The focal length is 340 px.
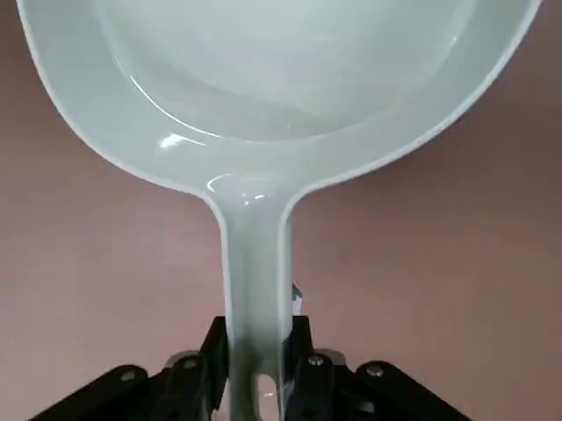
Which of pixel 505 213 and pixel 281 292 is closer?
pixel 281 292

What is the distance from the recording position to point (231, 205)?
14.3 centimetres

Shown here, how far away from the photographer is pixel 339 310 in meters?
0.350

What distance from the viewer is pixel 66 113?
0.469 feet

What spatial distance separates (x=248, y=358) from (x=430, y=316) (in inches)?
10.68

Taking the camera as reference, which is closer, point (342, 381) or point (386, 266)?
point (342, 381)

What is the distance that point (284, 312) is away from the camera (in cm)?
13.5

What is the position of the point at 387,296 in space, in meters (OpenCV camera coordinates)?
(0.106, 0.085, 0.341)

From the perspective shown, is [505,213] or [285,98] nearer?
[285,98]

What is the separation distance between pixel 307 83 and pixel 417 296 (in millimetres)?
253

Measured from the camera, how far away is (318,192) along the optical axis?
31.1cm

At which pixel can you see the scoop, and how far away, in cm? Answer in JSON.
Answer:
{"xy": [271, 79], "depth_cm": 18.1}

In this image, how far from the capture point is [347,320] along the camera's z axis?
353mm

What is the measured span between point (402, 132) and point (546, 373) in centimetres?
37.2

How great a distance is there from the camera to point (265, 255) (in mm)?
138

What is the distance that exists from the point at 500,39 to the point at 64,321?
45.2 cm

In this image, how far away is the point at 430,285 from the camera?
0.335 metres

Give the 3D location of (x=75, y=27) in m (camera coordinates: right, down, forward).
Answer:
(-0.099, -0.089, 0.162)
